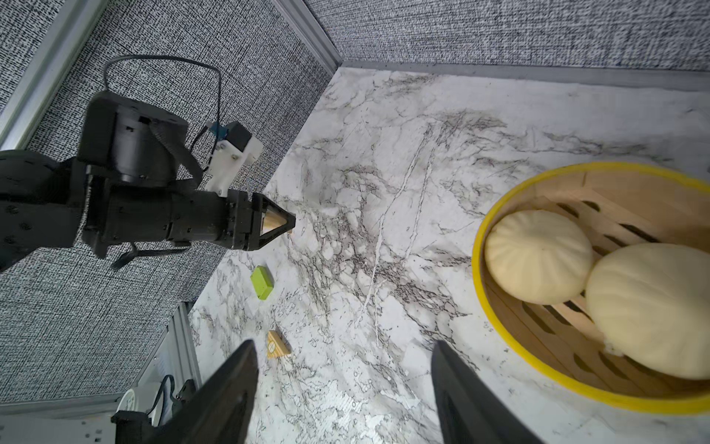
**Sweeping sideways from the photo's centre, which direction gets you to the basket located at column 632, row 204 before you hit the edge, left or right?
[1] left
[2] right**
2

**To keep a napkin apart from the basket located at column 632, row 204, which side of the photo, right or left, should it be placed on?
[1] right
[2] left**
2

